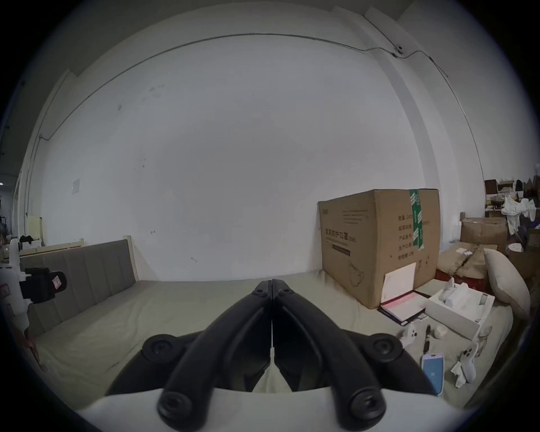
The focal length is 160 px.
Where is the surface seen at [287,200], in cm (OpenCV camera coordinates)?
(12.6, -10.8, 109.9)

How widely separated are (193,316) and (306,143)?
1.30 metres

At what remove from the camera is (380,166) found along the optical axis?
115.0 centimetres

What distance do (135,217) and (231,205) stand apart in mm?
832

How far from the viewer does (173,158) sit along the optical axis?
1.03 metres

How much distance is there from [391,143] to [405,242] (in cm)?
124.1

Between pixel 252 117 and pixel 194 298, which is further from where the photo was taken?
pixel 252 117

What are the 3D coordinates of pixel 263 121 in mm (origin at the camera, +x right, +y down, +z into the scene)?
(-49, -732, 1093)

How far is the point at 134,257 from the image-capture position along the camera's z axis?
3.229 ft

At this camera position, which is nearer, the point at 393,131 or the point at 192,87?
the point at 192,87

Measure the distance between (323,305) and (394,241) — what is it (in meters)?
0.41

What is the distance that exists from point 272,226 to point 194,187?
0.62 meters

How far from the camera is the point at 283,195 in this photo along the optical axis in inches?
43.21

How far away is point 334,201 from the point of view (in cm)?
85.9

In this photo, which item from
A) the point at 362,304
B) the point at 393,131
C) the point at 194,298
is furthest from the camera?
the point at 393,131

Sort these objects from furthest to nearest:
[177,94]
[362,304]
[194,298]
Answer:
1. [177,94]
2. [194,298]
3. [362,304]

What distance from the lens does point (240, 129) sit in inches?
42.44

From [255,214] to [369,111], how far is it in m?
1.50

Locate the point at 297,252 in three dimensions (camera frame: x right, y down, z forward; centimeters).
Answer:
(19.4, 26.0, 110.0)

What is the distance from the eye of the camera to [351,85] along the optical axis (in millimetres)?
1149

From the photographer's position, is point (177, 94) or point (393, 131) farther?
point (393, 131)

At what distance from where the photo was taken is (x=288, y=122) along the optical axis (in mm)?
1106

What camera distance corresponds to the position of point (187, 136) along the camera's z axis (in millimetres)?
1042
